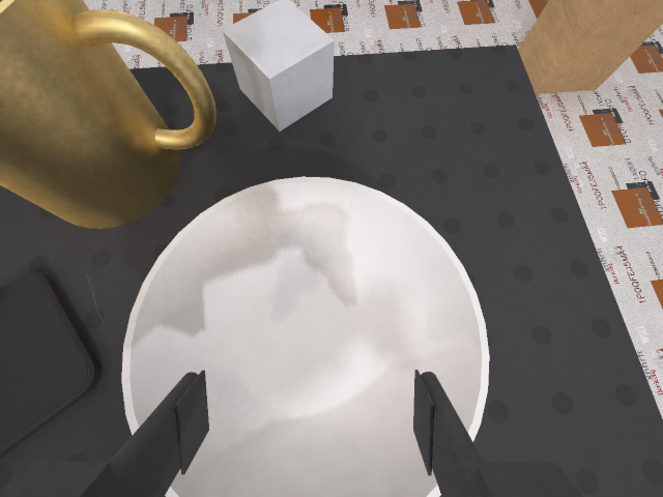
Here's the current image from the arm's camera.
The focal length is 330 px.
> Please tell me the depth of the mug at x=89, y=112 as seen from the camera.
12.8 centimeters
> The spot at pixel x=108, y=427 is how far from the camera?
15.3 centimeters
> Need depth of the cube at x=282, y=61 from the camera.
17.1 centimeters
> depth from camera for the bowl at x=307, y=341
16.3 centimeters
